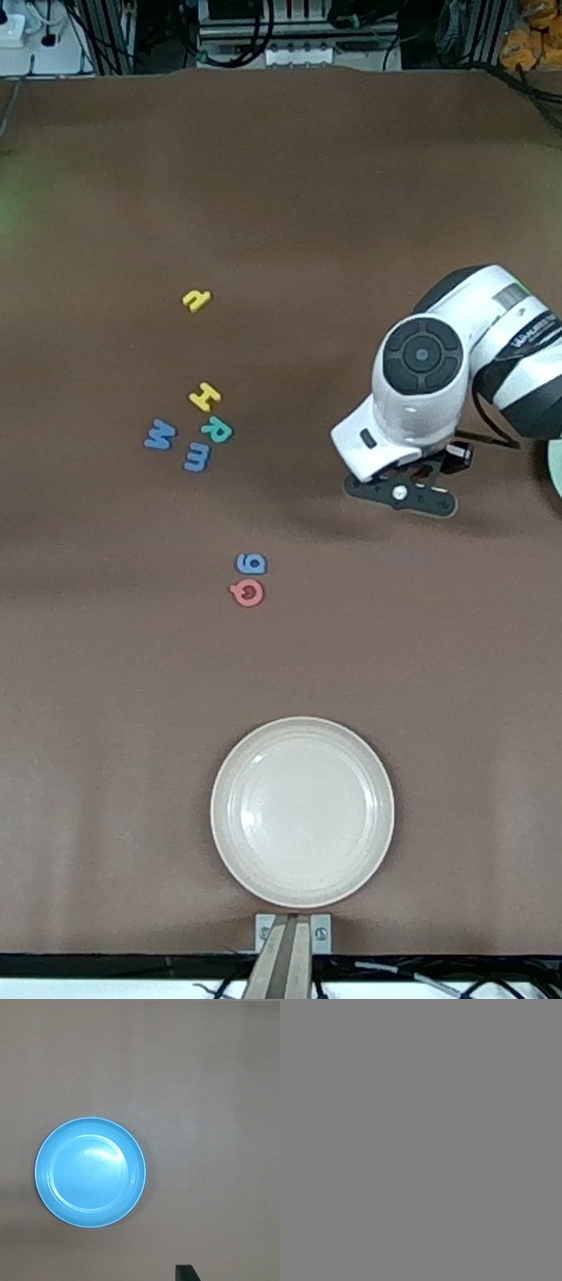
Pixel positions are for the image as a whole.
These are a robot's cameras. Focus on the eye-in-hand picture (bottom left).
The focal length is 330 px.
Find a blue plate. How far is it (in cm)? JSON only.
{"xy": [90, 1172], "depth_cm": 60.4}
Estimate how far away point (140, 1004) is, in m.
0.617
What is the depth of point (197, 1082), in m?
0.614
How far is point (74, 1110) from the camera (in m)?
0.611
